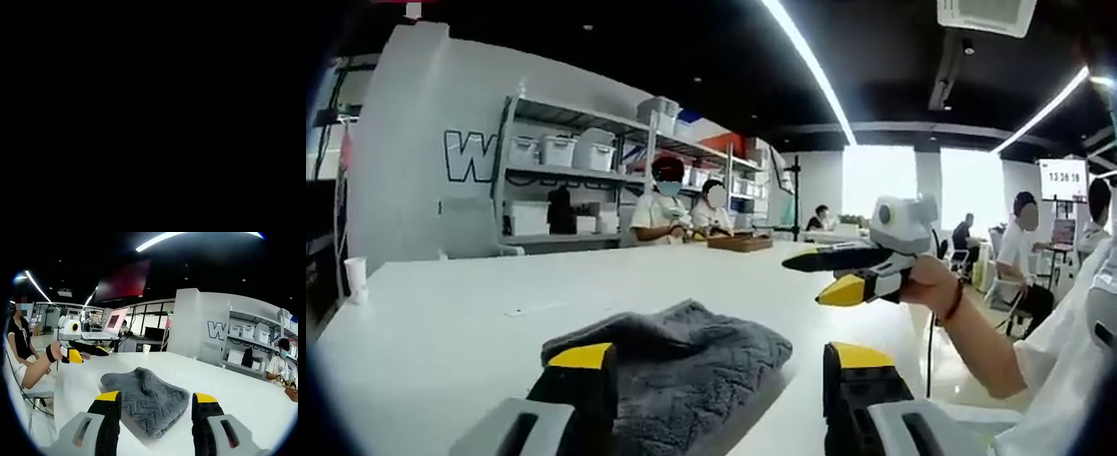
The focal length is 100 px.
camera to the spot at (194, 307) distance pls
Answer in a sentence. That's 238.5 centimetres.
Can you tell me which is farther away, the spot at (135, 277) or the folded grey towel located at (142, 397)? Answer in a sentence. The spot at (135, 277) is the more distant one.
Is the spot at (104, 413) located more distant from the camera compared to the spot at (136, 394)? No
